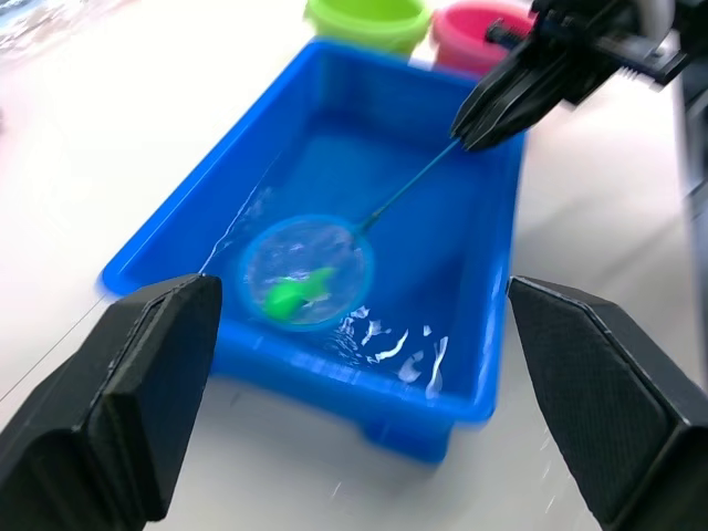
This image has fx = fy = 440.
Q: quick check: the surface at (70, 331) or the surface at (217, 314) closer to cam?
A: the surface at (217, 314)
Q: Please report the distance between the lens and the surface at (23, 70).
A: ~456 millimeters
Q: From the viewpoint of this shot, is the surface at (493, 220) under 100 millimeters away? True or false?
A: false
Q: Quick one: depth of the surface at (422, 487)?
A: ~214 millimeters
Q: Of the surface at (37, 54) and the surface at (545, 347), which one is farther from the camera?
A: the surface at (37, 54)
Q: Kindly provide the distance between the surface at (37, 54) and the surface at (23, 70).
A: ~50 millimeters
